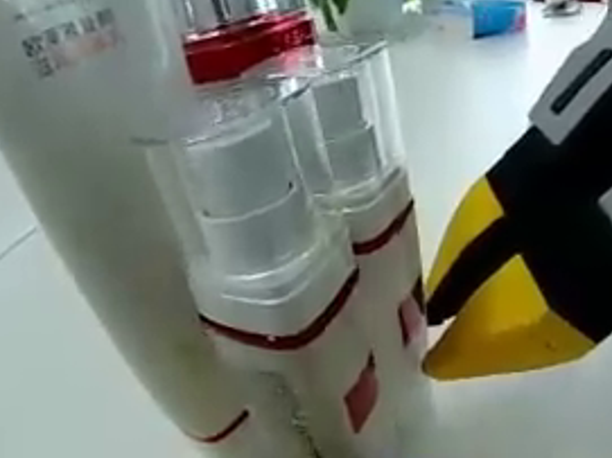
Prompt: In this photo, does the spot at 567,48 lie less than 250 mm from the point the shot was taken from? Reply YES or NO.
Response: NO.

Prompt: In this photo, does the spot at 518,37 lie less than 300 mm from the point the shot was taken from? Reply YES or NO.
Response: NO.

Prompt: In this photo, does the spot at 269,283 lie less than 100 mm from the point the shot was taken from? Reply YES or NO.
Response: YES.

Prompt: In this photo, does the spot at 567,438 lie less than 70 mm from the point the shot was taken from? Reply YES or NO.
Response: NO.

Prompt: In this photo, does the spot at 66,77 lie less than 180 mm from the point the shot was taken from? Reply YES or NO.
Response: YES.

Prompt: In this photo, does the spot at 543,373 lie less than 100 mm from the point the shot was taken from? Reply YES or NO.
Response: NO.

